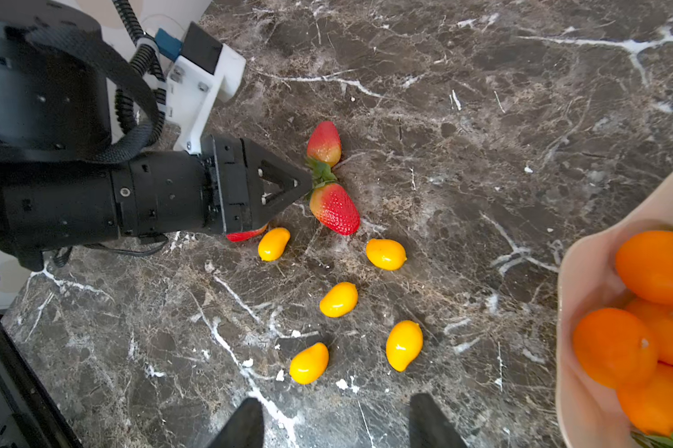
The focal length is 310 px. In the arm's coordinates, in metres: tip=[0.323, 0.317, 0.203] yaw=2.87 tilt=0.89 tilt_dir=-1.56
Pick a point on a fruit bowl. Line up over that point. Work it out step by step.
Fruit bowl: at (589, 415)
Going straight down, the gripper lands at: (405, 381)
Offset right in the picture ≈ 0.113 m
Offset up in the picture ≈ -0.015 m
Picture right, in the arm's axes = (cos(yaw), sin(yaw)) = (cos(2.87), sin(2.87)) = (-0.963, 0.268)
Picture up, in the arm's axes = (-sin(yaw), cos(yaw)) = (-0.268, -0.963)
Move = offset right × picture right + offset up × picture up = 0.113 × (-0.963, 0.268) + (-0.015) × (-0.268, -0.963) = (-0.105, 0.045) m
Goal = tip + move = (0.323, 0.317) + (-0.105, 0.045) = (0.218, 0.362) m
Distance to move = √((-0.105)² + 0.045²) = 0.114 m
Lined up before moving (within 0.02 m)? 0.114 ≥ 0.02, so no
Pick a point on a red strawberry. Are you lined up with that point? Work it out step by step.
Red strawberry: at (323, 146)
Going straight down, the gripper lands at: (405, 381)
Offset right in the picture ≈ -0.064 m
Offset up in the picture ≈ 0.219 m
Picture right, in the arm's axes = (cos(yaw), sin(yaw)) = (cos(2.87), sin(2.87)) = (-0.963, 0.268)
Picture up, in the arm's axes = (-sin(yaw), cos(yaw)) = (-0.268, -0.963)
Move = offset right × picture right + offset up × picture up = -0.064 × (-0.963, 0.268) + 0.219 × (-0.268, -0.963) = (0.003, -0.228) m
Goal = tip + move = (0.323, 0.317) + (0.003, -0.228) = (0.326, 0.089) m
Distance to move = √(0.003² + (-0.228)²) = 0.228 m
Lined up (within 0.02 m)? 0.228 ≥ 0.02, so no
